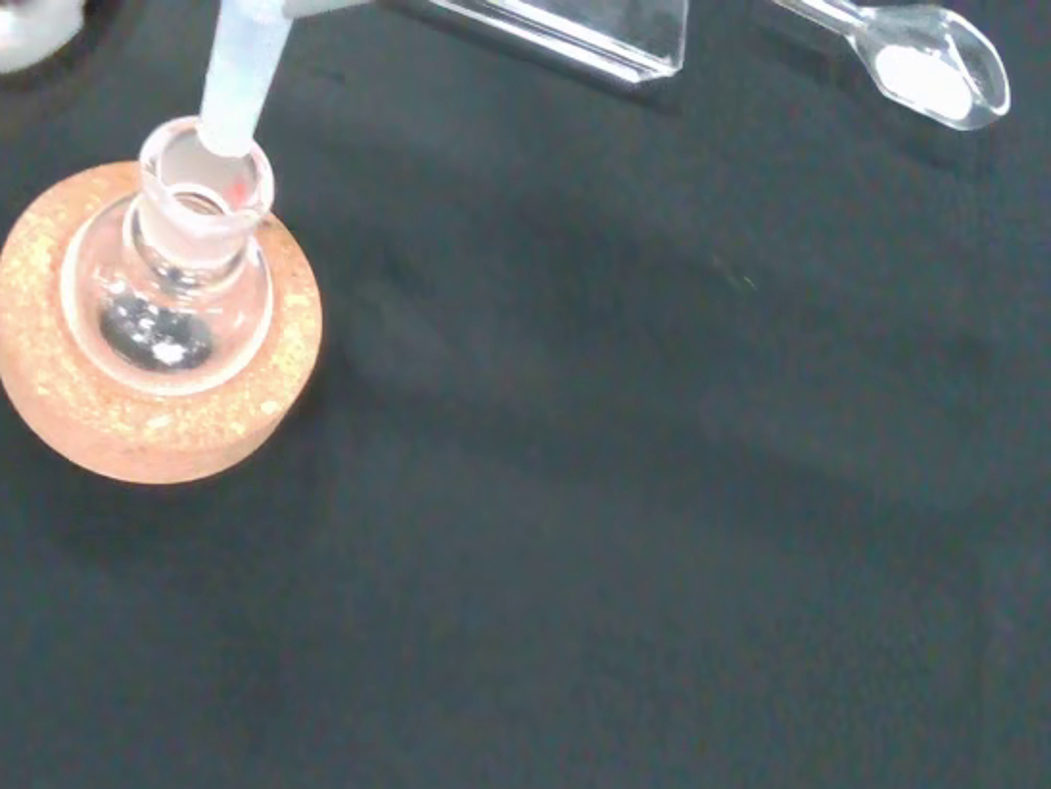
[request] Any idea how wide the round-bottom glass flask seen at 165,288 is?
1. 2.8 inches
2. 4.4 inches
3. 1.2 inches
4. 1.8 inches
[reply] 4
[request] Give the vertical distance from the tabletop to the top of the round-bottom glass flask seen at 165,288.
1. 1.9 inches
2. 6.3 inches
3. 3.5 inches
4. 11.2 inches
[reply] 3
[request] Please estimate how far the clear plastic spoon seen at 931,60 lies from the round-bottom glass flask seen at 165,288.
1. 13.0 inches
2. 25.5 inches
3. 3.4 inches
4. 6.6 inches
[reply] 1
